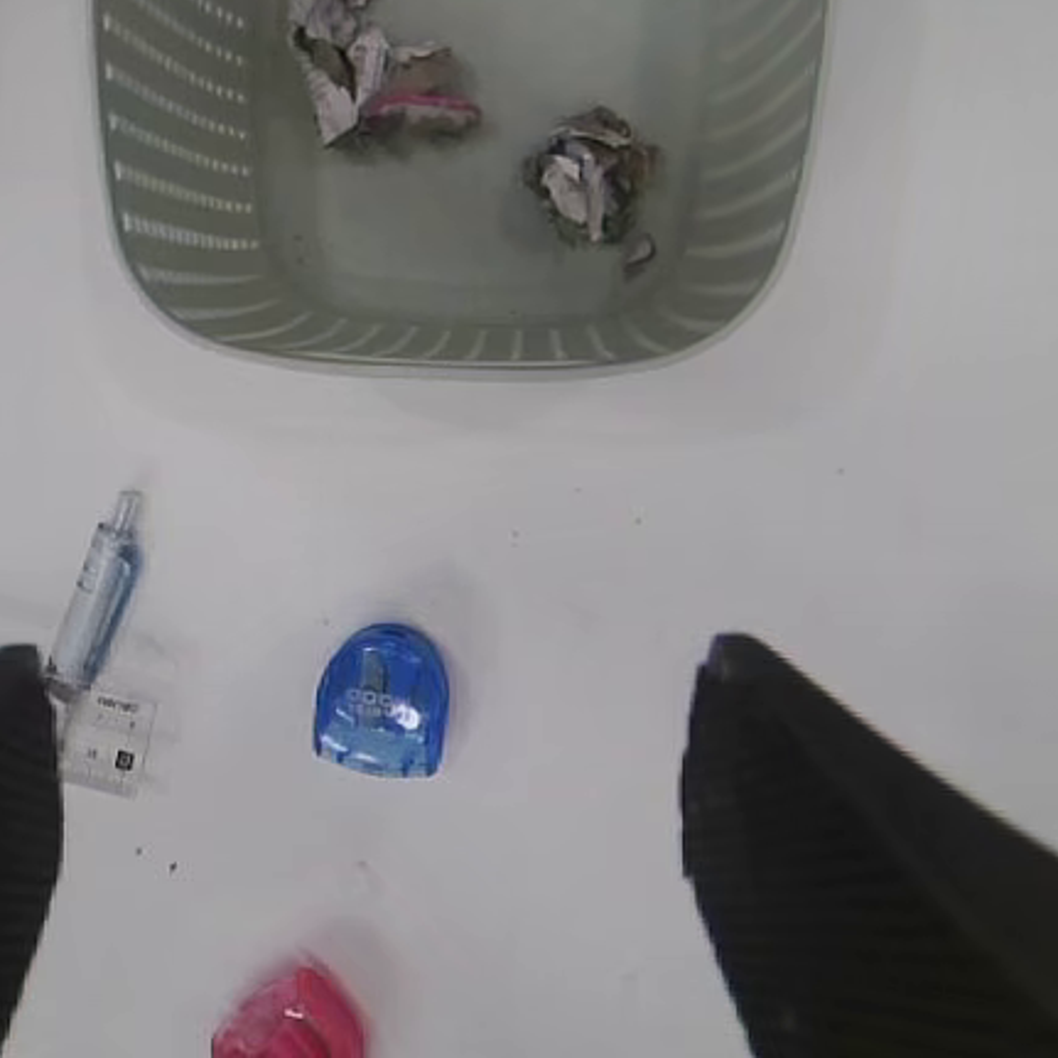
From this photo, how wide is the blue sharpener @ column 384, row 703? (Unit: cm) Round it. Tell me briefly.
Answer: The real width of the blue sharpener @ column 384, row 703 is roughly 4 cm.
